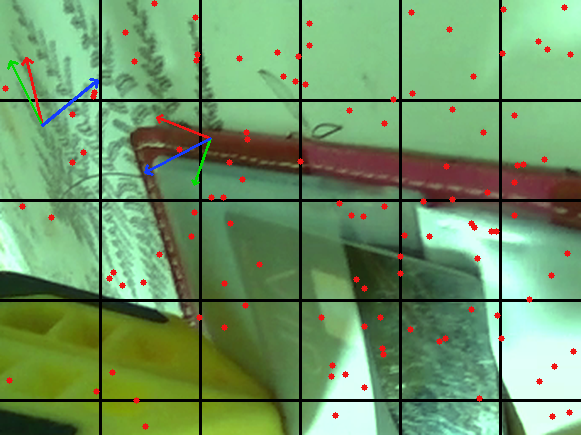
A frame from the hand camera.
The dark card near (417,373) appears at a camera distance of 8.7 cm.
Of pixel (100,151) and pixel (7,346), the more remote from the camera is pixel (100,151).
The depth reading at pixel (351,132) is 8.8 cm.
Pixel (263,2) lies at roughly 9.4 cm from the camera.
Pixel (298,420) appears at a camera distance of 12.2 cm.
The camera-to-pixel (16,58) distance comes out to 20.7 cm.
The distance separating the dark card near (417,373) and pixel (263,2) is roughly 5.4 cm.
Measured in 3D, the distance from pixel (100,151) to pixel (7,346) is 6.7 cm.
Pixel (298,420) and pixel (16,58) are 14.2 cm apart.
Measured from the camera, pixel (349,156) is 8.8 cm away.
